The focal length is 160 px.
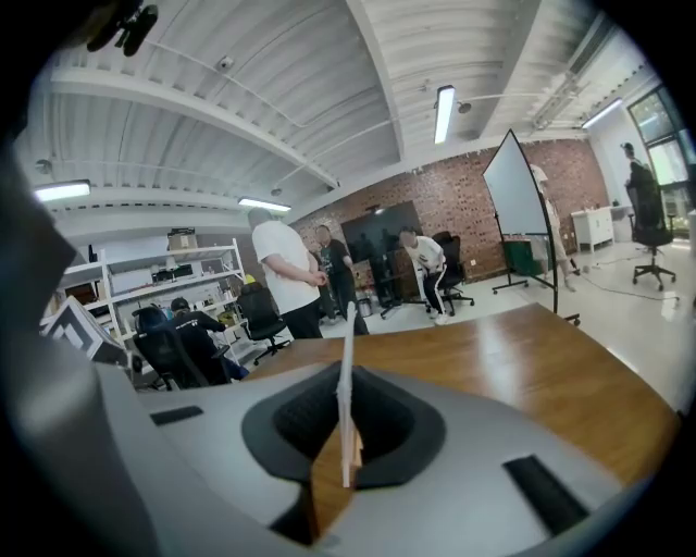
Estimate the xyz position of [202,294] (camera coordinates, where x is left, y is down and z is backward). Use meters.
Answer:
(3.110, 0.381, -2.864)

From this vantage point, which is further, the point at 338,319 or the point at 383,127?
the point at 338,319

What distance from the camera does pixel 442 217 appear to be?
9.184 feet

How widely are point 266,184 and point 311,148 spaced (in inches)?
44.42

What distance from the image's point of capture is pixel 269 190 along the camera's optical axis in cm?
295.2

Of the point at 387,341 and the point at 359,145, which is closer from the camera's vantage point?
the point at 387,341

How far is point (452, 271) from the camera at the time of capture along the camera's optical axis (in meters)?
2.168

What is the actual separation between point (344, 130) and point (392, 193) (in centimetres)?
152.3

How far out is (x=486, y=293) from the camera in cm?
210.2

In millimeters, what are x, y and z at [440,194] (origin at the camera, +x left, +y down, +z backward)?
(-1787, -1581, -2731)

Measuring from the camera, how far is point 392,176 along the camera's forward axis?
3.006 meters

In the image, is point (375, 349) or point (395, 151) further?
point (395, 151)

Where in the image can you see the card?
[347, 370]

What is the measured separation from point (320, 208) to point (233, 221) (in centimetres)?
196.2

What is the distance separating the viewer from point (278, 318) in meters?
2.457

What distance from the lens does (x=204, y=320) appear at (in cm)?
118.3

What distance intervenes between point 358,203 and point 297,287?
2861 millimetres

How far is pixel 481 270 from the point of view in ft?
8.782
